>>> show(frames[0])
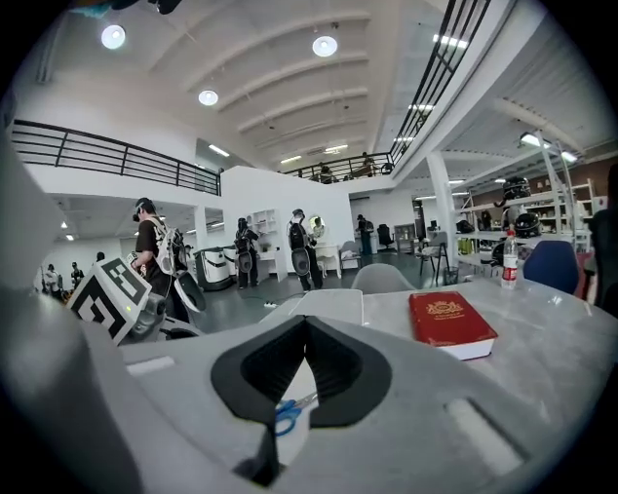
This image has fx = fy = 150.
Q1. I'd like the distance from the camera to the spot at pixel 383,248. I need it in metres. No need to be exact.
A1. 5.6 meters.

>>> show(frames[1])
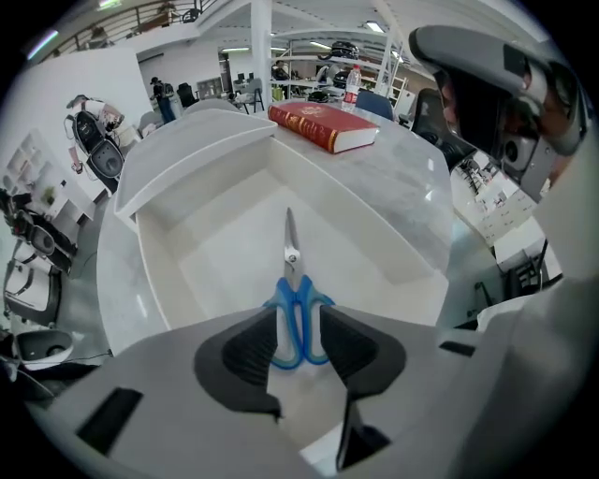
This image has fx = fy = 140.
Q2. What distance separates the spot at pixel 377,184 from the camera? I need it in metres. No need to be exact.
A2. 0.2 meters.

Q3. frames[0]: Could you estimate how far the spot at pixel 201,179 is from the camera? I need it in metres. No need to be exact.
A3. 3.8 meters.

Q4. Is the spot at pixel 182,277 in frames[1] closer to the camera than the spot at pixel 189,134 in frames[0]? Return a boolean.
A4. True

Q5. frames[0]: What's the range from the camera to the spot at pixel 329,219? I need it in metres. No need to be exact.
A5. 3.6 meters.

